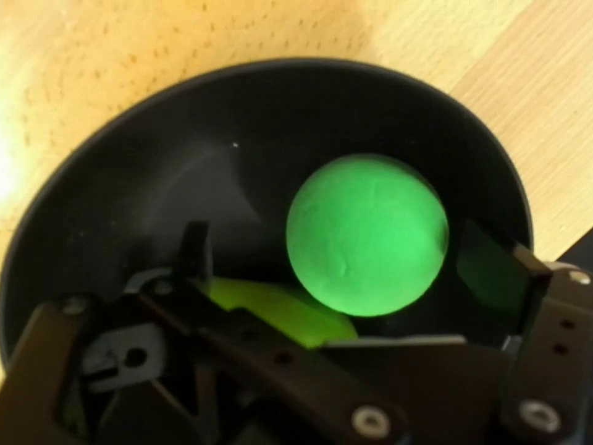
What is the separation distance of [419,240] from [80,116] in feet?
0.439

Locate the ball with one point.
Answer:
[368, 235]

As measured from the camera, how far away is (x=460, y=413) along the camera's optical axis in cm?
7.9

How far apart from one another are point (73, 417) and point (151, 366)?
2.4 cm

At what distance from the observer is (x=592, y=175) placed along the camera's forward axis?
0.223 m

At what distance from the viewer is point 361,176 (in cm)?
15.6

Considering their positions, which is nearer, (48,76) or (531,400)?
(531,400)

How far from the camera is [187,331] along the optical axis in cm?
9.5

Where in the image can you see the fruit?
(283, 312)

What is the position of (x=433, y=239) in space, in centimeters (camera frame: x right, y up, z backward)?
(4.6, -0.6, -15.5)

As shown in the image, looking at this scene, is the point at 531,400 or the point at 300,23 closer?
the point at 531,400

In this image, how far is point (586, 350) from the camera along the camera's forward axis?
0.085 m

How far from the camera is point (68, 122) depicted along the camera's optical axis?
0.171m

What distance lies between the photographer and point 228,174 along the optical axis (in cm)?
18.9

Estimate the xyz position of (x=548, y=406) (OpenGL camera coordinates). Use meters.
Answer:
(0.039, -0.028, -0.072)

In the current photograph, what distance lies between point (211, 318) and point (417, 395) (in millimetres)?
43

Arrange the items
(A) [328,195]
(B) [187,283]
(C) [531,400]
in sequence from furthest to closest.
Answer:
(A) [328,195] → (B) [187,283] → (C) [531,400]

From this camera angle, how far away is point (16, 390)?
7.7 cm

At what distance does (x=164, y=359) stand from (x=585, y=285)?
102 mm
